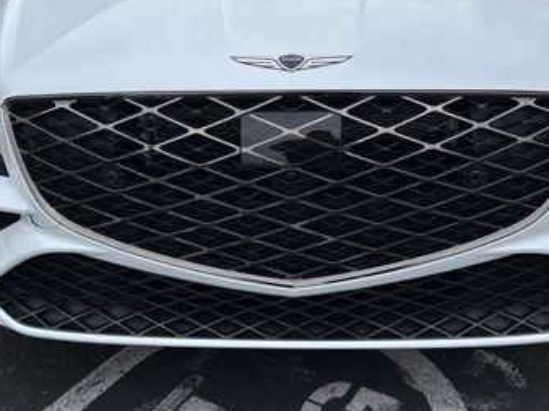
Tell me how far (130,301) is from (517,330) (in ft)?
3.13

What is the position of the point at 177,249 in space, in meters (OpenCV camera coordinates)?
(-0.23, 0.10, 1.95)

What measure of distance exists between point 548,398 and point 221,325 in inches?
38.1

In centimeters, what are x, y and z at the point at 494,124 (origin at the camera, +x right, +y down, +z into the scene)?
(50, -18, 180)

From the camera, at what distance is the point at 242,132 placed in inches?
71.2

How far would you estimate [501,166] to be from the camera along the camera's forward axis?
1835mm

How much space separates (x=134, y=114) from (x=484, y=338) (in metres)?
1.00

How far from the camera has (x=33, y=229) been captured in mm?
1981

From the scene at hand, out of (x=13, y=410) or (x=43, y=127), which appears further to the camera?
(x=13, y=410)

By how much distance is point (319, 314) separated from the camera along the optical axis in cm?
200

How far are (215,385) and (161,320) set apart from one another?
43 centimetres

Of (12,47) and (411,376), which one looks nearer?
(12,47)

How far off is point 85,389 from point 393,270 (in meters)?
1.02

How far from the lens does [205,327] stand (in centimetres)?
203

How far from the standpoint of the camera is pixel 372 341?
199cm

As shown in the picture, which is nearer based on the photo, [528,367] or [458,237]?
[458,237]

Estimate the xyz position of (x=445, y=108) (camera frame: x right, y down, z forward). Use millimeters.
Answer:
(385, -219, 1786)

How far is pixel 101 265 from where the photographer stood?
6.53 feet

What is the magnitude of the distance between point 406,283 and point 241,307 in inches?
16.2

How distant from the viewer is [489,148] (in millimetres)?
1823

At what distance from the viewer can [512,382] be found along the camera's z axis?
236cm
